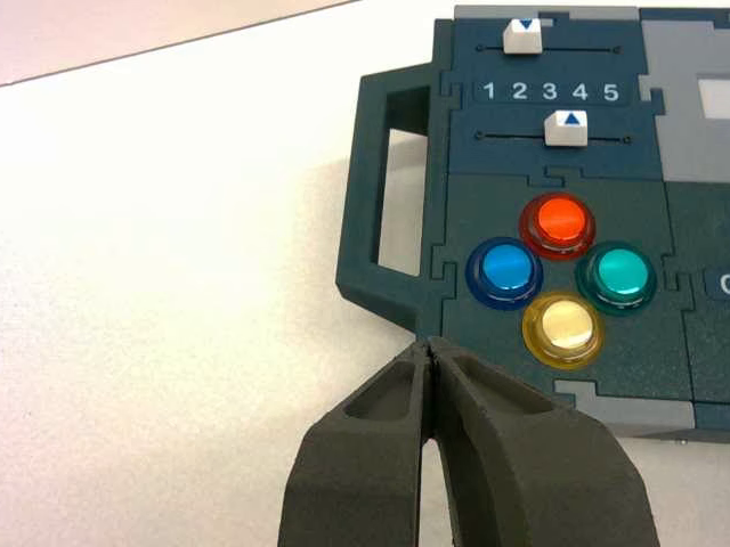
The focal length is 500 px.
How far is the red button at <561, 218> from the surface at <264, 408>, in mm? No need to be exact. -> Roughly 192 millimeters.
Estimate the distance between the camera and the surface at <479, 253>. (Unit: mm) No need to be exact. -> Roughly 210 millimeters.
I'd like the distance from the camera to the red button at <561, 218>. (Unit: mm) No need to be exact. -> Roughly 207 millimeters.
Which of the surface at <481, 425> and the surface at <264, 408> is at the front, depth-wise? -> The surface at <481, 425>.
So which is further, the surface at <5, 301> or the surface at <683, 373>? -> The surface at <5, 301>.
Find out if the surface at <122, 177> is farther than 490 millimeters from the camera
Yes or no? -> No.
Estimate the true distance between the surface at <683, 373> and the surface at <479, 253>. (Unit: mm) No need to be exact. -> Roughly 94 millimeters.
